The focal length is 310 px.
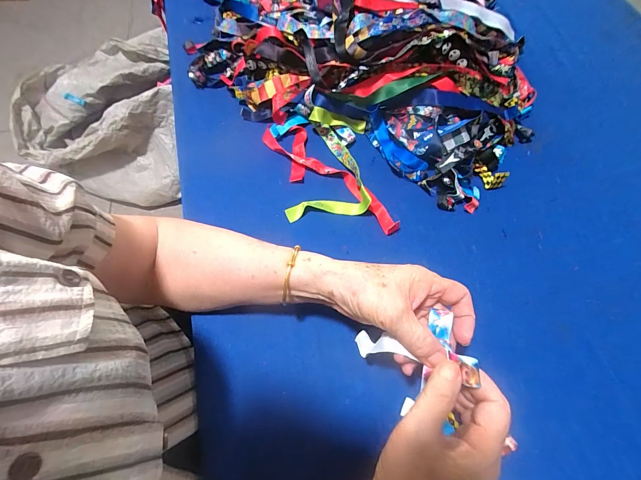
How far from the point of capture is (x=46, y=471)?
0.163 metres

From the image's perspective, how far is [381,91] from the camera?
441 millimetres

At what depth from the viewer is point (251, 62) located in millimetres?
469

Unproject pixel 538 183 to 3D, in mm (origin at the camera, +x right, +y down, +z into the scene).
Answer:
(341, -89, 482)

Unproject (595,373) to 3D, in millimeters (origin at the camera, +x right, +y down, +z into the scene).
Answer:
(321, 155, 361)

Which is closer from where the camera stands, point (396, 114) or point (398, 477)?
point (398, 477)

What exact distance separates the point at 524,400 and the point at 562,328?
105 millimetres

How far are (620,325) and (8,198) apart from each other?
0.620 metres

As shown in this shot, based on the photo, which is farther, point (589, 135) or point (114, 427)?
point (589, 135)

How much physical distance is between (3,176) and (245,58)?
373 mm

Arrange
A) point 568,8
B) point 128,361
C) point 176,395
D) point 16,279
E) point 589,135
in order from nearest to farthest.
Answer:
point 16,279
point 128,361
point 176,395
point 589,135
point 568,8

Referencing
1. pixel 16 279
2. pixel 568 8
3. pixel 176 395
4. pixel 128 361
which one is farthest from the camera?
pixel 568 8

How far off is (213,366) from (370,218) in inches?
10.69

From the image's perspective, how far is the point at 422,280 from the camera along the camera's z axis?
28.1cm

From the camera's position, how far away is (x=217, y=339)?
35.4 centimetres

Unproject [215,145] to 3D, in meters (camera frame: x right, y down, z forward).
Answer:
(-0.160, -0.144, 0.474)

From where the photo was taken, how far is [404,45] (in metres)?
0.424

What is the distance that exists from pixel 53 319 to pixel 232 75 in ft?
1.553

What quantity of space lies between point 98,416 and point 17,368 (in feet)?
0.170

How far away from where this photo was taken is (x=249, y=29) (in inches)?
18.96

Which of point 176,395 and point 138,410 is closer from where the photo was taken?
point 138,410

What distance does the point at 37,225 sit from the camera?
0.212 m

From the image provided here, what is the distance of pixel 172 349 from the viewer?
1.168 feet
